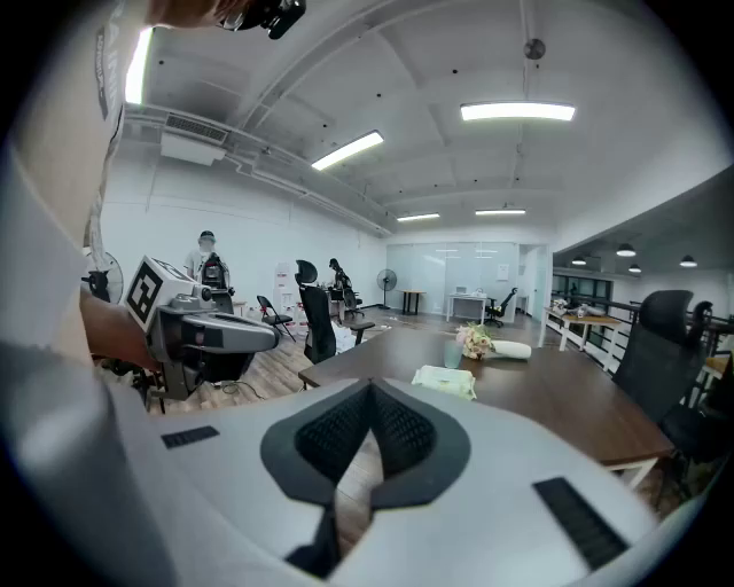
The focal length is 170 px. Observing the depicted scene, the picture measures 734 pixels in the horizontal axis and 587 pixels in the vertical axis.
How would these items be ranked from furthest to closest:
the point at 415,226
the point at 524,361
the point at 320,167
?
1. the point at 415,226
2. the point at 320,167
3. the point at 524,361

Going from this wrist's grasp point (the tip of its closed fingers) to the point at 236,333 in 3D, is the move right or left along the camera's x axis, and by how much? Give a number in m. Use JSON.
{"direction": "left", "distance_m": 0.131}

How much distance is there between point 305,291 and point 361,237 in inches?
178.80

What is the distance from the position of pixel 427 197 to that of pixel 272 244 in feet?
14.571

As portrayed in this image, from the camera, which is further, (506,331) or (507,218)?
(507,218)

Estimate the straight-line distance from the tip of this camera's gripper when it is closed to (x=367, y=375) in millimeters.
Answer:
534

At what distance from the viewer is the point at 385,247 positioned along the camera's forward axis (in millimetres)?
6743

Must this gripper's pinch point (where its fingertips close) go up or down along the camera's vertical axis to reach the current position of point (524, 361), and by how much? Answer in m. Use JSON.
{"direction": "down", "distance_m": 0.263}

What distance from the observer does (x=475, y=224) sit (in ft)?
15.682

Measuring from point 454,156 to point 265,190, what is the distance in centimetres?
409.6

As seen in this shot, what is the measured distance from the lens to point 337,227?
482.2 cm

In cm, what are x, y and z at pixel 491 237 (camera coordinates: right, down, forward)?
(368.4, -172.4, 452.0)

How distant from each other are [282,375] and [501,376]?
2.174 meters

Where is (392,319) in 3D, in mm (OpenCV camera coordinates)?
(628, 708, 4830)

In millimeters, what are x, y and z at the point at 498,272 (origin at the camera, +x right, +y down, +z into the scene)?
(3765, -651, 4414)

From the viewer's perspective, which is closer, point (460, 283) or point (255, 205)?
point (255, 205)

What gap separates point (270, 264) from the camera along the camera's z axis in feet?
10.877

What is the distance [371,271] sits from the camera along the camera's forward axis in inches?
239.89

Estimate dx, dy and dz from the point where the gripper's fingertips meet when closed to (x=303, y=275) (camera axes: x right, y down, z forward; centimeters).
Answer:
(-55.4, -20.8, 127.9)

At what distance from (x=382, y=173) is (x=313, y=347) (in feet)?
14.284

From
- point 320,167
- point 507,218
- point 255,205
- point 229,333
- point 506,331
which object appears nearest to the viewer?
point 229,333

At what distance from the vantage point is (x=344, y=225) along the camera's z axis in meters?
5.045

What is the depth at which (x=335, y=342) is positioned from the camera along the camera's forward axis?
147.0 centimetres

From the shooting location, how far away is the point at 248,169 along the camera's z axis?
2.314 meters

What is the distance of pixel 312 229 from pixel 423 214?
3.135 meters

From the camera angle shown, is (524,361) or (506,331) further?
(506,331)

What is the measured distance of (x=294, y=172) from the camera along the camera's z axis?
315.6cm
